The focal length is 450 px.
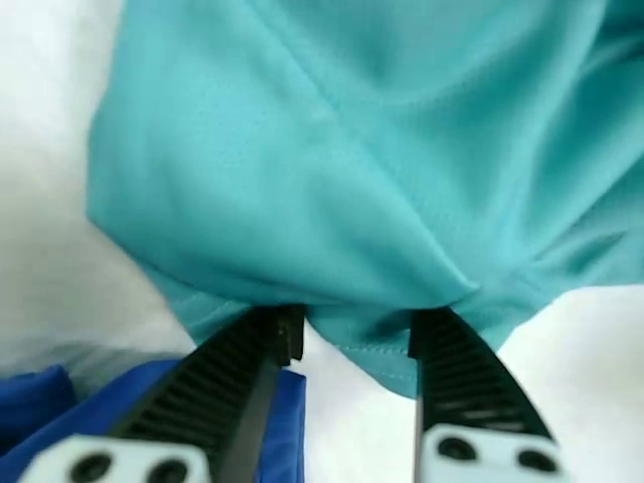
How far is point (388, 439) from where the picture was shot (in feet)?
0.473

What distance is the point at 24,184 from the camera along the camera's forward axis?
0.286ft

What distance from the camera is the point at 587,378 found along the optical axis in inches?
5.34

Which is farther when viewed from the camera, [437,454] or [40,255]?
[40,255]

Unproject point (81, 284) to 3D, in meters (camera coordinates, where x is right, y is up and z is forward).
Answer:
(-0.053, -0.009, 0.100)

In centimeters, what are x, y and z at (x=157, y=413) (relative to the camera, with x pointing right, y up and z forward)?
(-3.0, -3.2, 8.4)

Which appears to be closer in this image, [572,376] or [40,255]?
[40,255]

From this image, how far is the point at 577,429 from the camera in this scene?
0.148m

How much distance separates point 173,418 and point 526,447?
0.062 meters

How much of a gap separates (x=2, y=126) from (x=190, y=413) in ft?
0.205

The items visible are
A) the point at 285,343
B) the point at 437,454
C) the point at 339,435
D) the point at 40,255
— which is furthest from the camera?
the point at 339,435

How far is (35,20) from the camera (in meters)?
0.077

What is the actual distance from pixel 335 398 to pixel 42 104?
10.4 centimetres

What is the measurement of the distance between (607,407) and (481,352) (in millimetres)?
73

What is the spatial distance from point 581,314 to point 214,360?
0.098 m

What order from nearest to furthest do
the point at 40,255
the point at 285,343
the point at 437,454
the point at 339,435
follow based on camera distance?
the point at 437,454 < the point at 40,255 < the point at 285,343 < the point at 339,435

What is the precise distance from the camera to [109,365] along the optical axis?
11.4 centimetres

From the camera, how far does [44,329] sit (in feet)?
0.339

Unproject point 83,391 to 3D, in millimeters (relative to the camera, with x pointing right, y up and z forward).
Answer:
(-61, -39, 117)

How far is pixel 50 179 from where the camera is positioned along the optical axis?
8.9cm

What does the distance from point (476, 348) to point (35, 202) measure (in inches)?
3.82

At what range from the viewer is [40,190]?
8.9 centimetres
